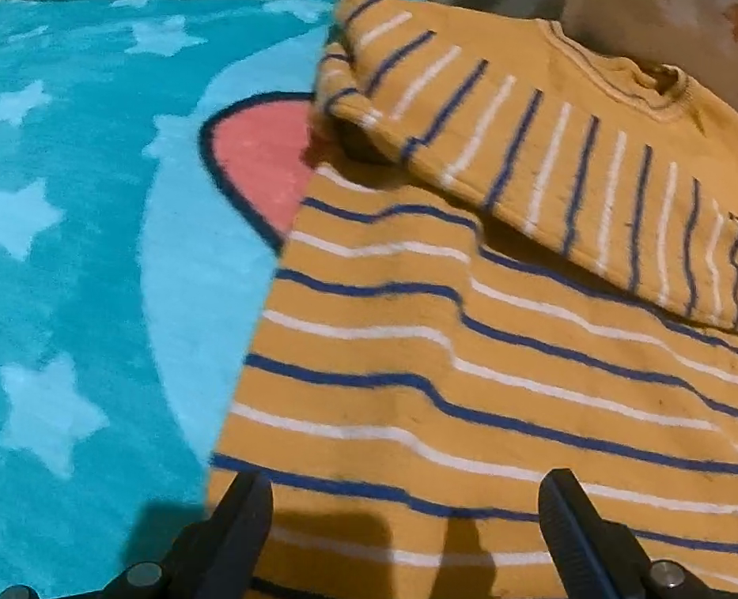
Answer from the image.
Question: Which one is closer up, point (638, 572) or point (331, 421)?
Options: point (331, 421) | point (638, 572)
Answer: point (638, 572)

Question: How far does the camera sit from point (368, 346)?
Options: 12.4 centimetres | 8.3 centimetres | 5.6 centimetres | 18.3 centimetres
Answer: 18.3 centimetres

Question: is point (165, 106) behind point (96, 540) depth-wise
Options: Yes | No
Answer: Yes

